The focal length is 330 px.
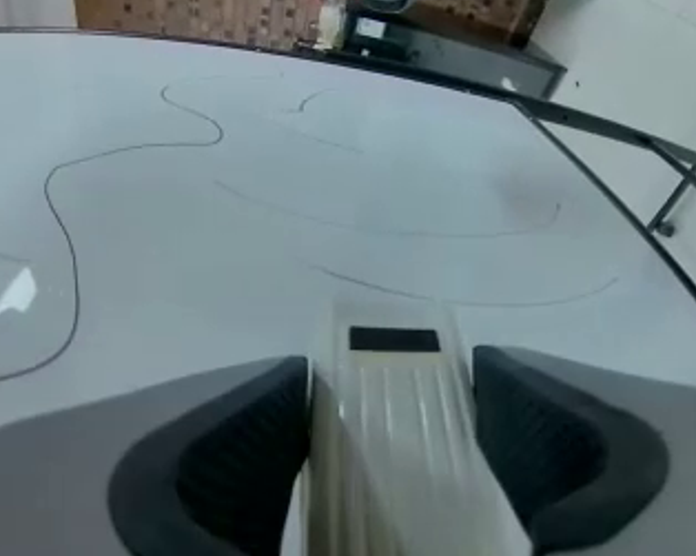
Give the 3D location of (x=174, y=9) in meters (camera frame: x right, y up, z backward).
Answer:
(-0.979, 1.315, -1.292)

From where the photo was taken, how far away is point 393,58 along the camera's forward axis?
117.0 centimetres

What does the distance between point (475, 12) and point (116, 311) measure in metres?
1.99

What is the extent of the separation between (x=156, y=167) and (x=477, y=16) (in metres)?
1.92

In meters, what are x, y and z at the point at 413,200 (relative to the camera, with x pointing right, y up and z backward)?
(0.046, 0.053, -0.226)

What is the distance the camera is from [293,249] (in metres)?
0.18

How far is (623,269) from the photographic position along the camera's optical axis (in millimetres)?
217

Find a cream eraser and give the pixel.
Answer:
(393, 479)

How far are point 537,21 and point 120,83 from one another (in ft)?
6.81

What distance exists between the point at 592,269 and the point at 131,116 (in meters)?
0.38

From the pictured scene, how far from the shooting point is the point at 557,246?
220 mm

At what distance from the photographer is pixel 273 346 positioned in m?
0.15

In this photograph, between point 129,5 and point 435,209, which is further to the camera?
point 129,5

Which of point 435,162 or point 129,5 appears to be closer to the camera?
point 435,162

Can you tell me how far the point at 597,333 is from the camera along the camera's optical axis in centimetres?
17.5

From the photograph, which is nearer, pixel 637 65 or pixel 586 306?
pixel 586 306

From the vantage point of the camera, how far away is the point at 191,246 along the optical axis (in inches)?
6.73

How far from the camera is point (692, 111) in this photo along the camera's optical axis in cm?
69.4
